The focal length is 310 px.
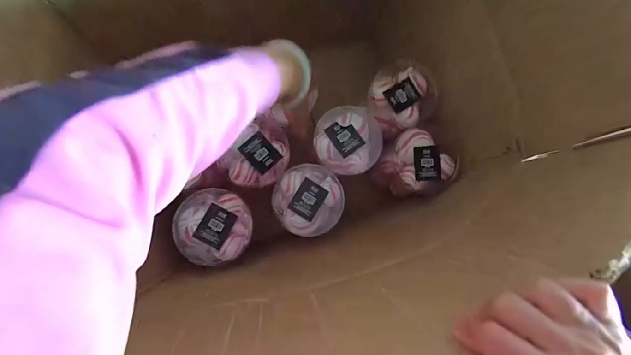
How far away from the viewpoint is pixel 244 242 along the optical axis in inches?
21.06

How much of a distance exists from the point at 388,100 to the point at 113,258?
0.527 metres

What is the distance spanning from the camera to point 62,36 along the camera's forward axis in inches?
16.08

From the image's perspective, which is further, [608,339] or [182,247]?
[182,247]

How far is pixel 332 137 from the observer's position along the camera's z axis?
1.841 ft

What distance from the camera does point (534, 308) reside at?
7.91 inches

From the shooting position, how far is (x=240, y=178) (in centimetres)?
53.8

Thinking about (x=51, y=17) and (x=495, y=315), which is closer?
(x=495, y=315)

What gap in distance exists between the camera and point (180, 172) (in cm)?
20.8

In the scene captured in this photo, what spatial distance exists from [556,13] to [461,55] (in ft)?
0.500

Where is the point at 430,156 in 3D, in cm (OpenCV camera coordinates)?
(21.0, -3.8, 57.3)

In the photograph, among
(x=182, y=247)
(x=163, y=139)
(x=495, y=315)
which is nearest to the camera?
(x=163, y=139)

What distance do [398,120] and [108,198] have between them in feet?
1.721

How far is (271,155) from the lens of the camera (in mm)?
545

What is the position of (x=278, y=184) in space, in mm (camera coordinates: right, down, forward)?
(-65, 12, 547)

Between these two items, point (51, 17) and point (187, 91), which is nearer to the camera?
point (187, 91)

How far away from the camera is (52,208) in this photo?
12.1 cm

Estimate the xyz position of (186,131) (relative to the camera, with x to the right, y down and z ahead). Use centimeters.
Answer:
(-8.3, -3.0, 20.1)

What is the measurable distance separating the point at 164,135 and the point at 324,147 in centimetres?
38.9

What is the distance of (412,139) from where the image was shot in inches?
22.77

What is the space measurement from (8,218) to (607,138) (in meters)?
0.446

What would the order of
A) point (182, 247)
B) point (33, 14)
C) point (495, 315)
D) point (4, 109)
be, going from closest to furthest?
point (4, 109) < point (495, 315) < point (33, 14) < point (182, 247)

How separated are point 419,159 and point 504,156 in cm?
14.0
